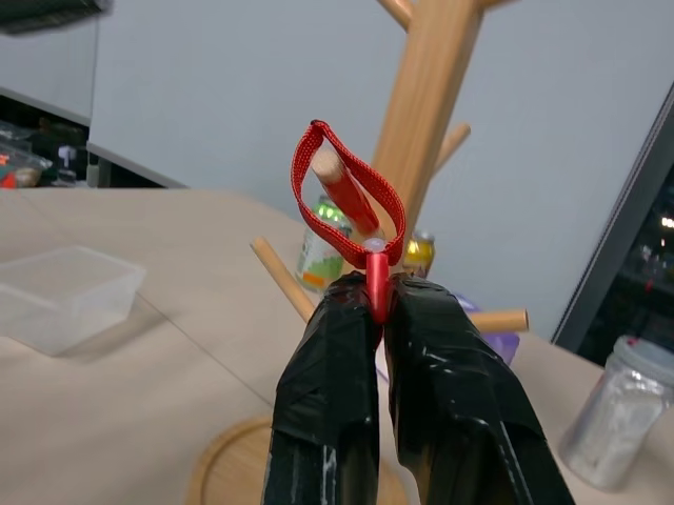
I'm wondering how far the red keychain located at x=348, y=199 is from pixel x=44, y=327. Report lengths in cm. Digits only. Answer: 28.5
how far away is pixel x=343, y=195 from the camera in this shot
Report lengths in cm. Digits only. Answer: 9.8
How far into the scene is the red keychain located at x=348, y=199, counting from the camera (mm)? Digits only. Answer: 99
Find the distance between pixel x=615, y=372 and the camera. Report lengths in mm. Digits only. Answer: 293
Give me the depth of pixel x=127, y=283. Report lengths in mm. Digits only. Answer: 338
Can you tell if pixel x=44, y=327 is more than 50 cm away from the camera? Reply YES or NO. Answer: NO
